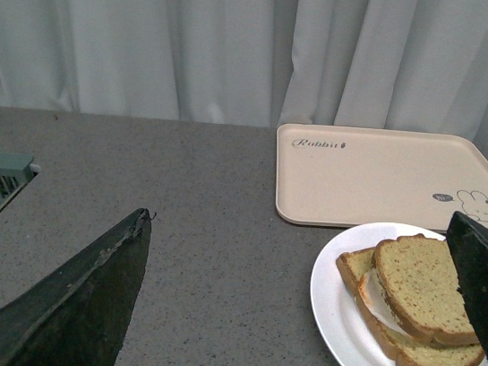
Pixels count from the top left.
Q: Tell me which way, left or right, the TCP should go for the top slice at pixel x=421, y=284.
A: right
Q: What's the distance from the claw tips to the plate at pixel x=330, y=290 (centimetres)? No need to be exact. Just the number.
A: 31
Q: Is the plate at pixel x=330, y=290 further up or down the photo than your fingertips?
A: Down.
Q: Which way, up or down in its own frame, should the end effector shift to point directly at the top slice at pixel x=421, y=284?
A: down
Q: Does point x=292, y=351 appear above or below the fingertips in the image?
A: Below.
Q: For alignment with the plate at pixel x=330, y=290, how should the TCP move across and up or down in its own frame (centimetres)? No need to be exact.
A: right by 6 and down by 24
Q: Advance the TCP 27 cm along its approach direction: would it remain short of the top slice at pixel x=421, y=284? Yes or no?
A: No.
